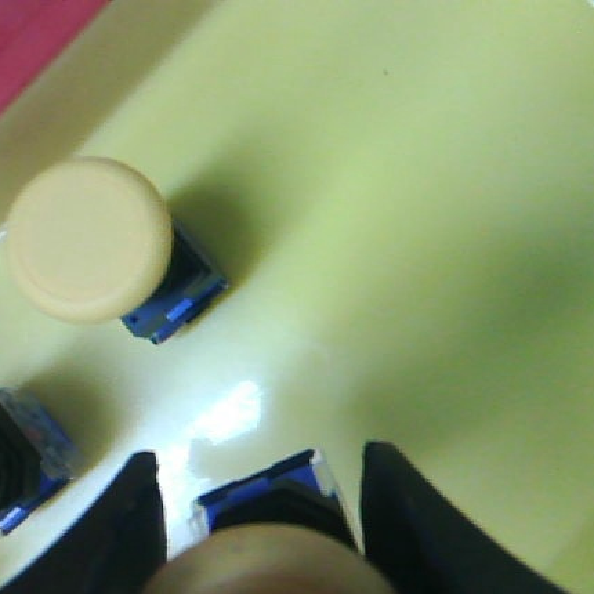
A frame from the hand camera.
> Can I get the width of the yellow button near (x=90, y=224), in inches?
Just about 1.5 in.
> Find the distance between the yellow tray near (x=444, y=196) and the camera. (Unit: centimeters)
It's roughly 22.4 cm from the lens.
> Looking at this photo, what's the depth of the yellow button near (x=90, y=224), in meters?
That's 0.155 m.
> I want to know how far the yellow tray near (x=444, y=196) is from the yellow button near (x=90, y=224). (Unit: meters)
About 0.122 m apart.
